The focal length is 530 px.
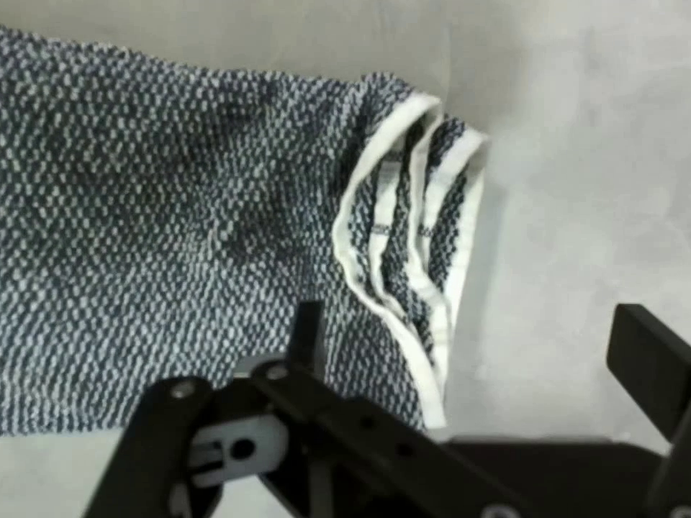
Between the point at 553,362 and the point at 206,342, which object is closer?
the point at 206,342

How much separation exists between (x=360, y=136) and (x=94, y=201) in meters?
0.089

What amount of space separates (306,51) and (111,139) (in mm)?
82

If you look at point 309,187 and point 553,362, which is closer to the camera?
point 309,187

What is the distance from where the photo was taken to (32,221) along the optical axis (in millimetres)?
164

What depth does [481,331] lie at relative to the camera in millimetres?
268

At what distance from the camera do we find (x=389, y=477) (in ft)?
0.259

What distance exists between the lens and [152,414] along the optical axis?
0.102 meters

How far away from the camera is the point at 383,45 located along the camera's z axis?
0.209 meters

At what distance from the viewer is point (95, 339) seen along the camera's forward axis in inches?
7.04

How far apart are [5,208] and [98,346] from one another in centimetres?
5.1

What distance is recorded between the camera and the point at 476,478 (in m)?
0.075

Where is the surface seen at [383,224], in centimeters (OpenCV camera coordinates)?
(1.4, -1.3, 19.2)

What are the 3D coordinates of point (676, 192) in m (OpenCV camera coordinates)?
(0.159, -0.032, 0.245)

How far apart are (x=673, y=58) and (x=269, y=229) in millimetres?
186

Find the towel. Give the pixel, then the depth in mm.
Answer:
[127, 237], 177 mm

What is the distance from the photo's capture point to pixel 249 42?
0.669 ft

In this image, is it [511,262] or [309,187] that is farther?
[511,262]
